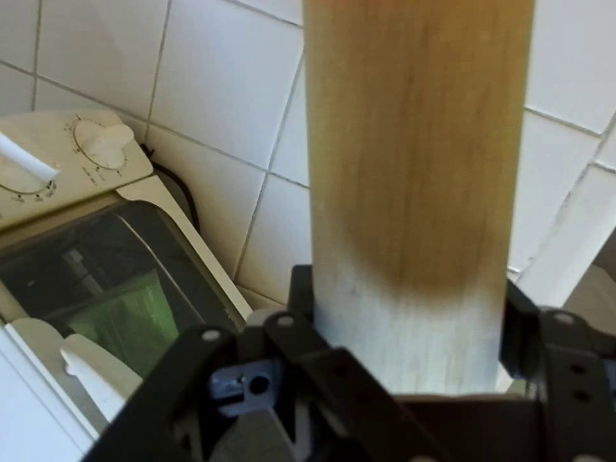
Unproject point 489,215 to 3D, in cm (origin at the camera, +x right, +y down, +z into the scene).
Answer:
(4.7, -0.4, 12.1)

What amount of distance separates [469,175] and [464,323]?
4.2 centimetres

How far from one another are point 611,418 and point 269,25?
33.7 cm

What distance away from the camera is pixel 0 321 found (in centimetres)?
23.4

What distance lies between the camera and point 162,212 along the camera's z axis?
37.4cm

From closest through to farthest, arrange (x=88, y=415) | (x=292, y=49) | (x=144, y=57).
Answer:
(x=88, y=415) → (x=292, y=49) → (x=144, y=57)

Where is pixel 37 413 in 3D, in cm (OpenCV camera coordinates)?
(-14.0, 9.5, 24.4)

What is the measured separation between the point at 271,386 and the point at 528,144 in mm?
285

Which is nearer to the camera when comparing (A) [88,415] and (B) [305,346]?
(B) [305,346]

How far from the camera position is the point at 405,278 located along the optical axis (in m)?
0.126

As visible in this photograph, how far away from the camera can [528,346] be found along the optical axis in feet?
0.418

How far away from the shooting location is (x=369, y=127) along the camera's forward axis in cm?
11.4

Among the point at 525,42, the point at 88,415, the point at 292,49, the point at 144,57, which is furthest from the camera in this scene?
the point at 144,57

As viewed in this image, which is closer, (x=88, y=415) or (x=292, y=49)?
(x=88, y=415)

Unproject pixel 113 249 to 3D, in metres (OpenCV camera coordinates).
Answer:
(-0.134, 0.013, 0.324)

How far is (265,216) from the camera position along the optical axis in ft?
1.311

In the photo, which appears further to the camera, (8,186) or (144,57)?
(144,57)

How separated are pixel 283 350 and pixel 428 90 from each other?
0.227 feet

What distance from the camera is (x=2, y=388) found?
245 mm

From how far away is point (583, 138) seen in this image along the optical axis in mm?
320

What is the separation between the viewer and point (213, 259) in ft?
1.303

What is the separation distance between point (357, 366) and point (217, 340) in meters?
0.036

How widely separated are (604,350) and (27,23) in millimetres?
470
